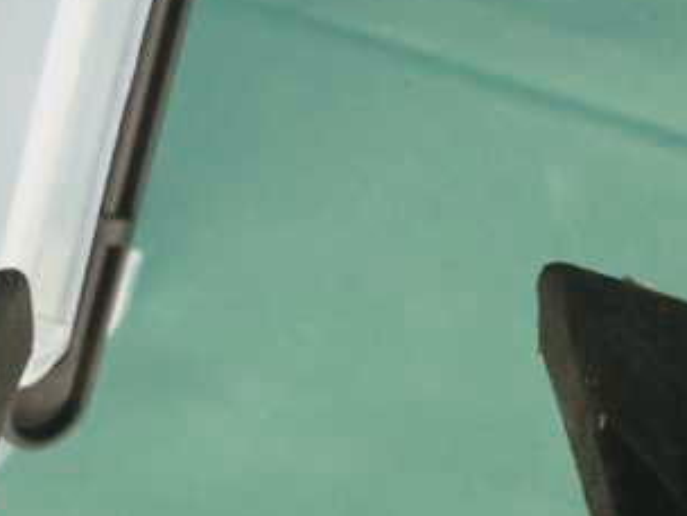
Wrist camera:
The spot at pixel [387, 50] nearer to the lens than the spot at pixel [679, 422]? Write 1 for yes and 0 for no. 0
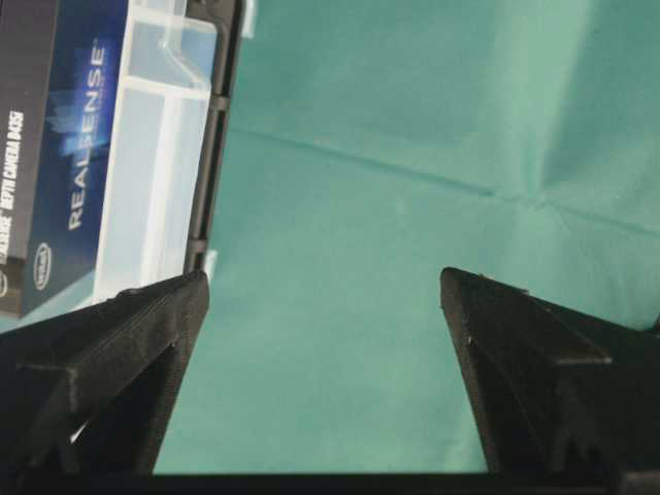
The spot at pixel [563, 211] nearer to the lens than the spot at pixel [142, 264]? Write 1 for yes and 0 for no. 0
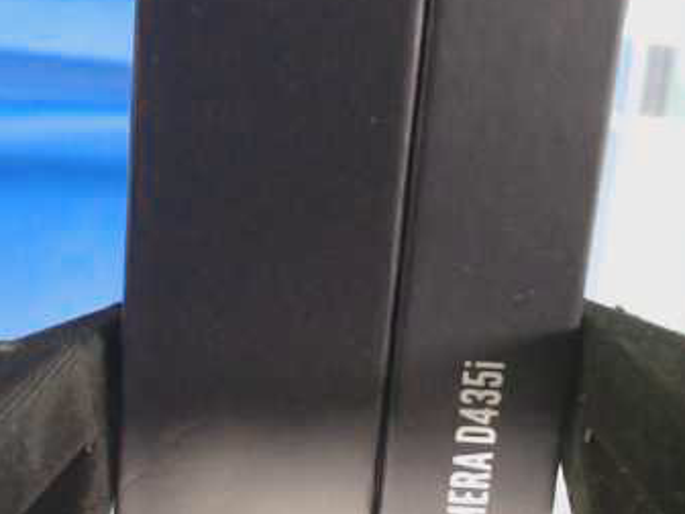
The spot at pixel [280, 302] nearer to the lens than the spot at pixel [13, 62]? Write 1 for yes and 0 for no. 1
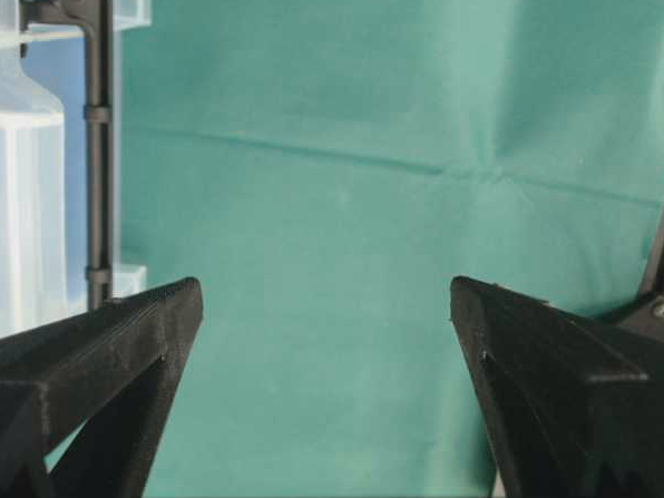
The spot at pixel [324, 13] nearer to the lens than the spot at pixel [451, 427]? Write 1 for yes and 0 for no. 1
